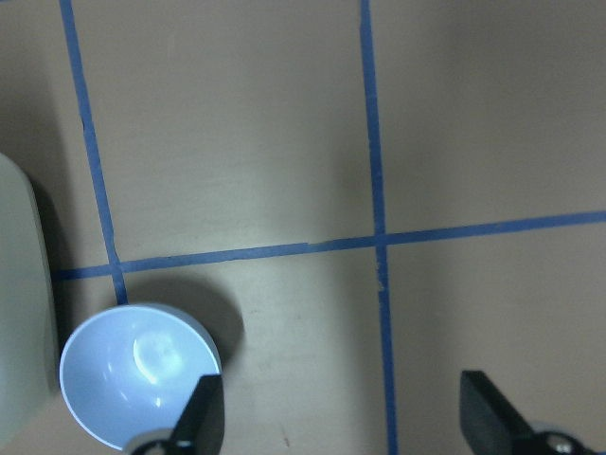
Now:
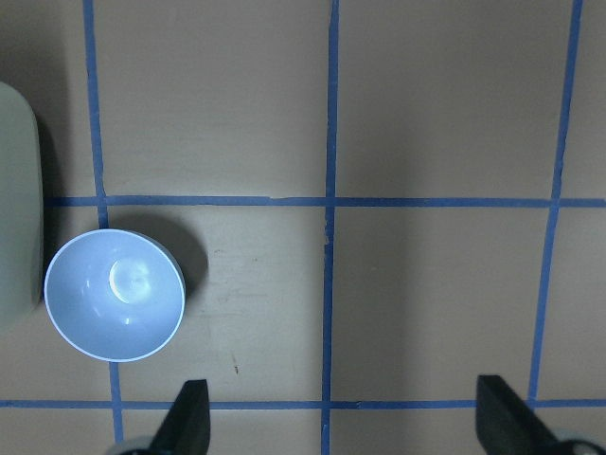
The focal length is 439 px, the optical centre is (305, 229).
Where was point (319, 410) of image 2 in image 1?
hidden
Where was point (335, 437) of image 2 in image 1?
out of view
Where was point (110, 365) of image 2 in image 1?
hidden
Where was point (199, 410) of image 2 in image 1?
on the gripper
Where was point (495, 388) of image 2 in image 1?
on the gripper
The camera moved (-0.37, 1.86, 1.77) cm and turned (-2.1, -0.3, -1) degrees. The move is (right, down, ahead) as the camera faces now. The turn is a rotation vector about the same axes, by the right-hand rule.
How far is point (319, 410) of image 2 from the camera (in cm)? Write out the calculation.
Match in image 1: hidden, so can't triangulate
Depth: about 51.5 cm
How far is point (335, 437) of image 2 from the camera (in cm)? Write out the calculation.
Match in image 1: out of view, so can't triangulate
Depth: about 52.1 cm
